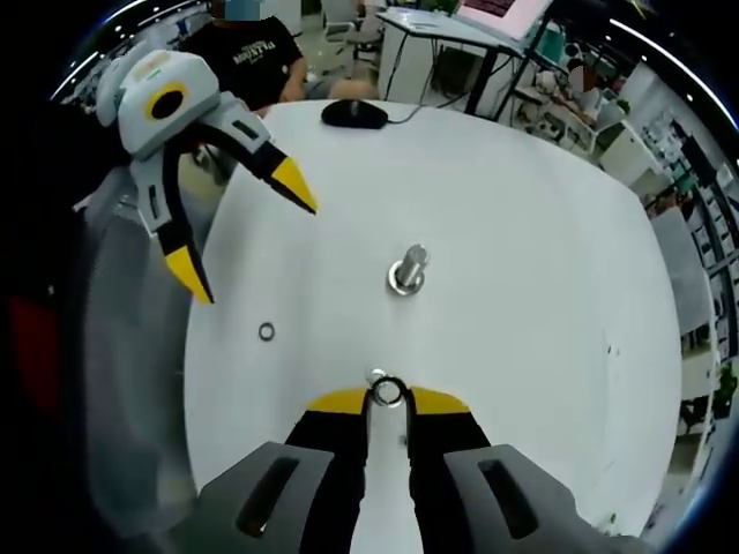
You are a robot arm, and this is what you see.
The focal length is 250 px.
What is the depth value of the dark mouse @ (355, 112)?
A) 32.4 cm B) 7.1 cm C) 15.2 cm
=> A
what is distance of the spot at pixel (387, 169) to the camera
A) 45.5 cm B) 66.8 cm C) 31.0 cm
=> C
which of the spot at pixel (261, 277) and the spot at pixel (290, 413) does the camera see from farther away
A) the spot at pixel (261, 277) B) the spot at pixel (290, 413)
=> A
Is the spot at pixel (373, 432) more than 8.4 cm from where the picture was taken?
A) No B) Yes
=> B
